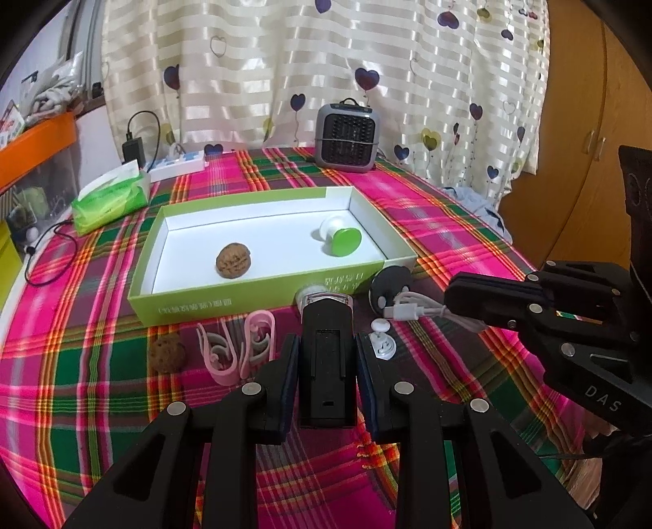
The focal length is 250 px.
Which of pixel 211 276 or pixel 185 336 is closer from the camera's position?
pixel 185 336

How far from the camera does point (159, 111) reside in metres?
0.35

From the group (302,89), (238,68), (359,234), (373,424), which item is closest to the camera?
(373,424)

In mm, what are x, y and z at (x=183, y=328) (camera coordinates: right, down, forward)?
(-111, 41, 171)

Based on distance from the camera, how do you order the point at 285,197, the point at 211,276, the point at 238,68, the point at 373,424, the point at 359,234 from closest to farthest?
the point at 373,424 < the point at 211,276 < the point at 359,234 < the point at 285,197 < the point at 238,68

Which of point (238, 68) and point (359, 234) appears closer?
point (359, 234)

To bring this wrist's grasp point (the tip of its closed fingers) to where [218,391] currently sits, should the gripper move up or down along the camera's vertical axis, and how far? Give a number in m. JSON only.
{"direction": "down", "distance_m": 0.041}

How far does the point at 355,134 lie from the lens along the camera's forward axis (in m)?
0.40

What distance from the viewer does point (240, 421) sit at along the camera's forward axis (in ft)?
0.20

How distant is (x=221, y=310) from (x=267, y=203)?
0.16 meters

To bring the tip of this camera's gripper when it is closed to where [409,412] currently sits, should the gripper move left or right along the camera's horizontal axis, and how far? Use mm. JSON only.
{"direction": "right", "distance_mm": 26}

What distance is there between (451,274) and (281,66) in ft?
1.72

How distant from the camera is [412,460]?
48mm

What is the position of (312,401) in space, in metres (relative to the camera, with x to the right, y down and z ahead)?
(-0.005, 0.052, 0.095)

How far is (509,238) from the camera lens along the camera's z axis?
20.91 inches

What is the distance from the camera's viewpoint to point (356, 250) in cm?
26.4

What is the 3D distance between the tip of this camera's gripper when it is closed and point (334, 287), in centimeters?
7.5

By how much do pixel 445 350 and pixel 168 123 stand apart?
62.6 cm

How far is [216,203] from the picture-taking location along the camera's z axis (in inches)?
10.27

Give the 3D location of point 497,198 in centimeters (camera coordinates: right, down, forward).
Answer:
(67.5, -30.6, 78.6)

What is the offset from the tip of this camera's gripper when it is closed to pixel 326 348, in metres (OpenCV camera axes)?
(0.001, -0.002, -0.022)

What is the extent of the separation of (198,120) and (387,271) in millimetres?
518

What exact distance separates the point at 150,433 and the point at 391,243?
24.4 centimetres

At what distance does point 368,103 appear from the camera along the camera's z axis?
54.2 centimetres

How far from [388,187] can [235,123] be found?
37.0 centimetres

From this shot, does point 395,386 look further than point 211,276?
No

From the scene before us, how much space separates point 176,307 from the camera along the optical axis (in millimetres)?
160
